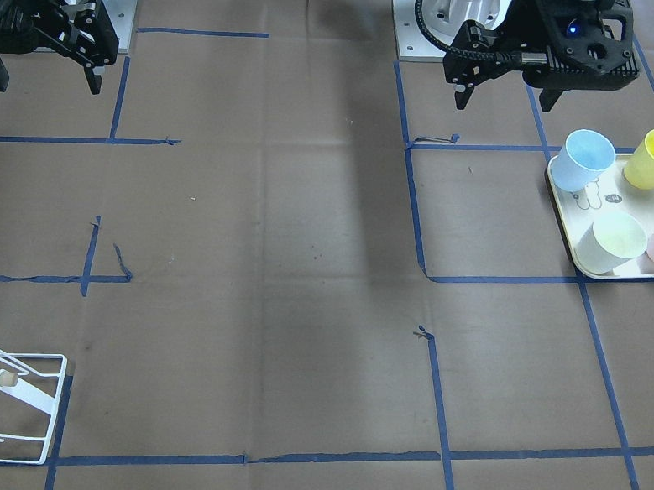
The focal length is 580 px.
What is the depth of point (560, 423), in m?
0.775
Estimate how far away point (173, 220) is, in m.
0.898
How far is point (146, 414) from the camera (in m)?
0.751
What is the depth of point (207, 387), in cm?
77.3
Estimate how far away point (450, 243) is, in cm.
90.1
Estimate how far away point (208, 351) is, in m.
0.799
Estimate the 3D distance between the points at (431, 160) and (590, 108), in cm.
32.0
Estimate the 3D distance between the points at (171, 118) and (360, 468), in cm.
61.3
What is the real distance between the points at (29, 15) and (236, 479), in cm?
57.2
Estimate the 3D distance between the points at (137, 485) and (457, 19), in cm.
90.4
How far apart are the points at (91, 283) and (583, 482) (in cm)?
70.7
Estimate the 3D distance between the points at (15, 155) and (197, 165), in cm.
29.2
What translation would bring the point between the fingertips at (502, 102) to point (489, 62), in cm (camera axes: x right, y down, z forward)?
-3.4, -2.9, -6.3
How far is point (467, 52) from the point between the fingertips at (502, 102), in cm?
10.9
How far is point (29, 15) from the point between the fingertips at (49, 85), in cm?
12.3
